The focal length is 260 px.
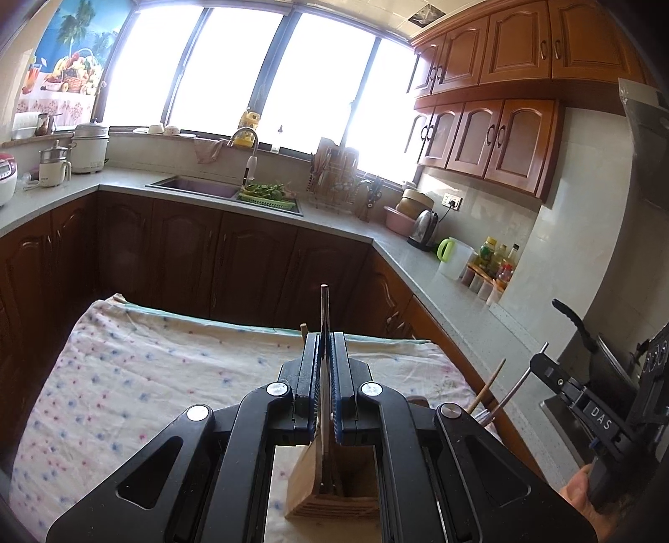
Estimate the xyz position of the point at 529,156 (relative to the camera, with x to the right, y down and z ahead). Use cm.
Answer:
(76.8, -43.9, 64.8)

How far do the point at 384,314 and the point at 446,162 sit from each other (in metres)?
0.85

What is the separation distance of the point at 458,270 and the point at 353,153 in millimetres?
906

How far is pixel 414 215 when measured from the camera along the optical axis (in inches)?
57.63

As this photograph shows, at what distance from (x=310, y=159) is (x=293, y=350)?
1.42 meters

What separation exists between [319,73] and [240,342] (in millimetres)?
1848

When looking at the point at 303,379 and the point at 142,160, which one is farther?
the point at 142,160

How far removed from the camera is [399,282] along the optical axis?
36.88 inches

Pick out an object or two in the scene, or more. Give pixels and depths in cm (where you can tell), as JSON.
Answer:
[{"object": "green handle", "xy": [443, 249], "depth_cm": 99.5}, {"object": "curved tap", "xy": [256, 144], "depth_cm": 136.4}, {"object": "thin flat utensil", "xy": [324, 309]}, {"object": "grey counter", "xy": [63, 196]}, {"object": "wooden holder", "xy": [330, 485]}, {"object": "spotted cloth", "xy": [146, 368], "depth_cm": 30.6}]

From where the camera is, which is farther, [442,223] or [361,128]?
[361,128]

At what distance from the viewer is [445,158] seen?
1147mm

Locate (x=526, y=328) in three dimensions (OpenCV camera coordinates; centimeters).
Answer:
(69.0, 18.2, 65.4)

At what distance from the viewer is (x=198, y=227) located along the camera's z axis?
1067mm

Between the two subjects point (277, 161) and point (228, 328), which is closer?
point (228, 328)

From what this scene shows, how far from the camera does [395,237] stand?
1.43m

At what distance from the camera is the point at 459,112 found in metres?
1.03

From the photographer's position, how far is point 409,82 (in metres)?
1.34

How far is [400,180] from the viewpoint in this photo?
6.026 feet
